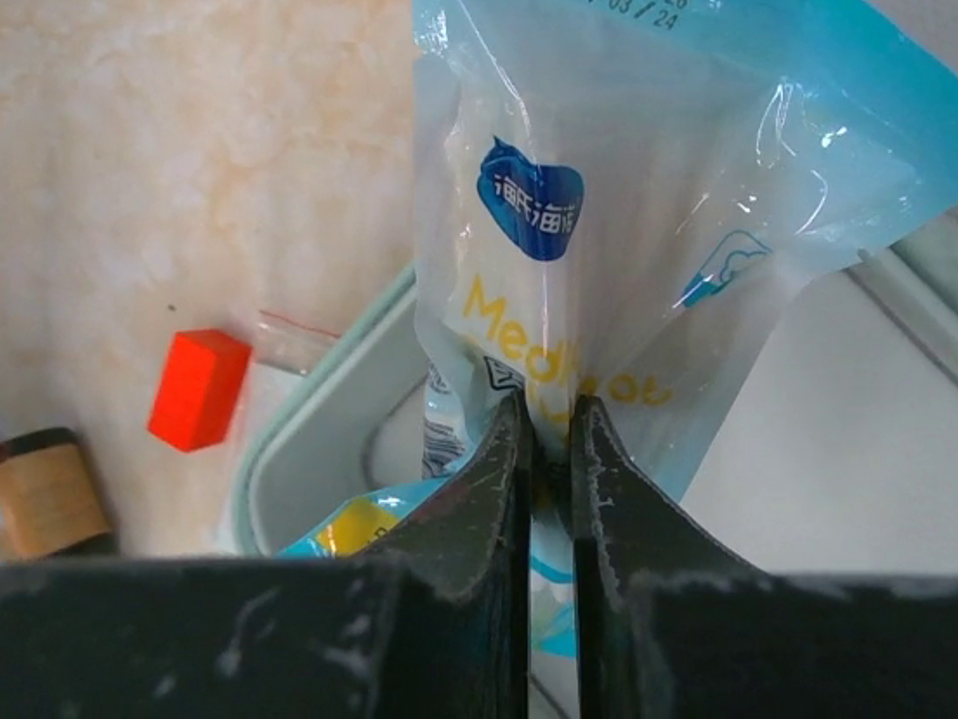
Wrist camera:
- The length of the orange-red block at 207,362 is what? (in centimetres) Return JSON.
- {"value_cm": 5.5}
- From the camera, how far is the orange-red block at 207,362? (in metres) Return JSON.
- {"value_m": 0.332}
